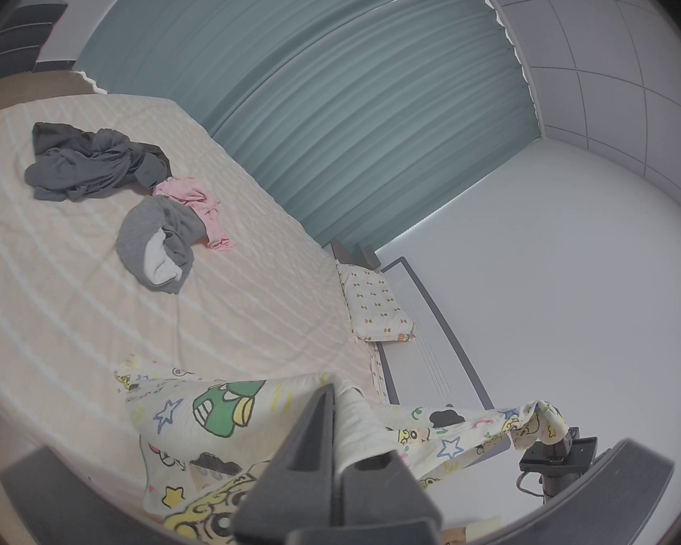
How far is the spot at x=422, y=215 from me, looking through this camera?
6.2ft
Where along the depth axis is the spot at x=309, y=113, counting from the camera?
4.1ft
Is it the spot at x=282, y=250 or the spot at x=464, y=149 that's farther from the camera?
the spot at x=464, y=149
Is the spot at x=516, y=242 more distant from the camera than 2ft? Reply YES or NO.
YES
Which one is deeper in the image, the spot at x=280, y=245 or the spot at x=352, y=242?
the spot at x=352, y=242
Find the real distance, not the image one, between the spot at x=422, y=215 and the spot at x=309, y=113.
4.3ft
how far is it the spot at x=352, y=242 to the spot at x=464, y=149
4.4ft
